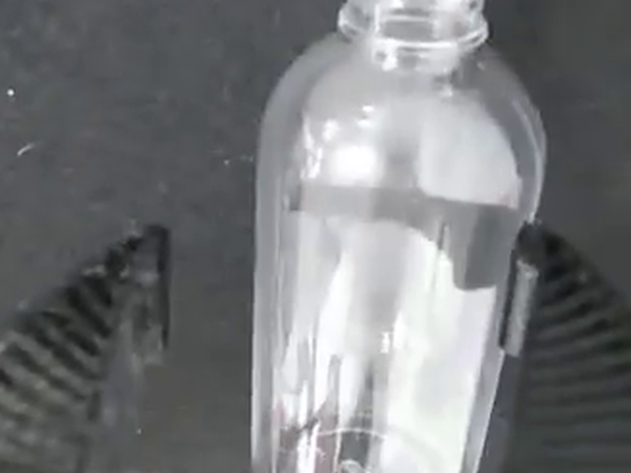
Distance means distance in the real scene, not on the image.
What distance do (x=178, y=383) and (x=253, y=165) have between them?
59 mm

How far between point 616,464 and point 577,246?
3.05 inches

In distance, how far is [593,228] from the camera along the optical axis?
0.163m

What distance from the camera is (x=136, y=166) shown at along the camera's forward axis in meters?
0.160

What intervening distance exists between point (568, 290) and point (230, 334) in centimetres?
8.3

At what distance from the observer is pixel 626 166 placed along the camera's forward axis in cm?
15.5

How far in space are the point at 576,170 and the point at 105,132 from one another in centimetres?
8.4

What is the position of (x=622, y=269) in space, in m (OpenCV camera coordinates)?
(0.056, 0.006, 0.168)

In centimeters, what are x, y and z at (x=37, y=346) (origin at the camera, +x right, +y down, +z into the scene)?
(-3.2, 1.3, 10.2)

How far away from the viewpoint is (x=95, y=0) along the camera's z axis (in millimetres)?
141

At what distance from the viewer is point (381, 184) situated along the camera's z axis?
129mm

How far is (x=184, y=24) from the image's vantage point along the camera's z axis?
0.143m

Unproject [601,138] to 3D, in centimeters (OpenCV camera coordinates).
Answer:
(4.8, -1.7, 15.2)

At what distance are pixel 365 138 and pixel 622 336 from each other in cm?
4.3

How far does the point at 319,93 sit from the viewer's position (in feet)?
0.422

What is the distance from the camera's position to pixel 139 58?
0.483 feet

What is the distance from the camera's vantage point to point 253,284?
0.575 ft
